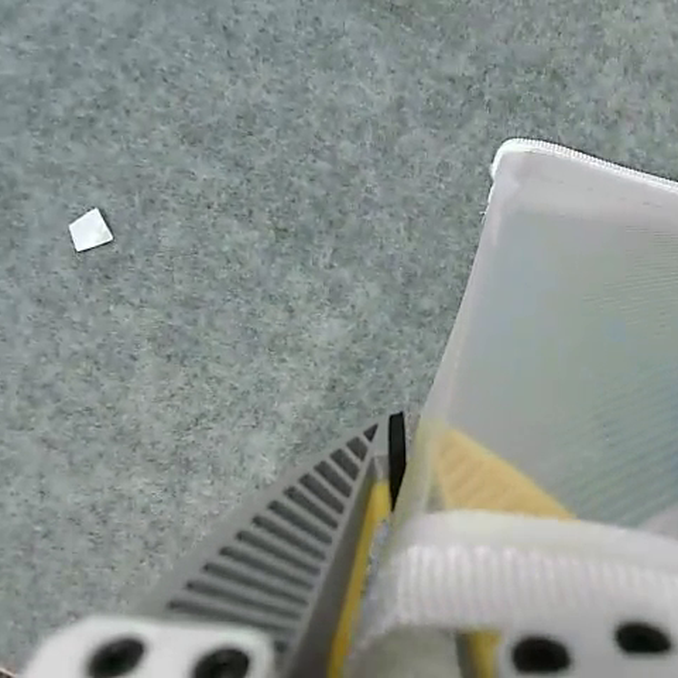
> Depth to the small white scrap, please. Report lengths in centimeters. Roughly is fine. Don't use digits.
twenty-three centimetres
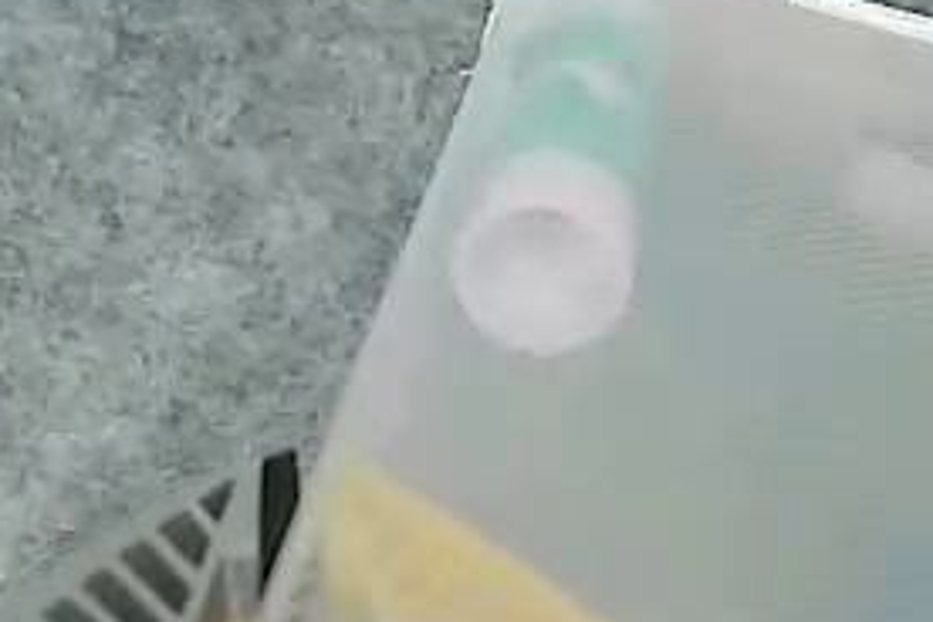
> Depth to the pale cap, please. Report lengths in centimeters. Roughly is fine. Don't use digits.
eighteen centimetres
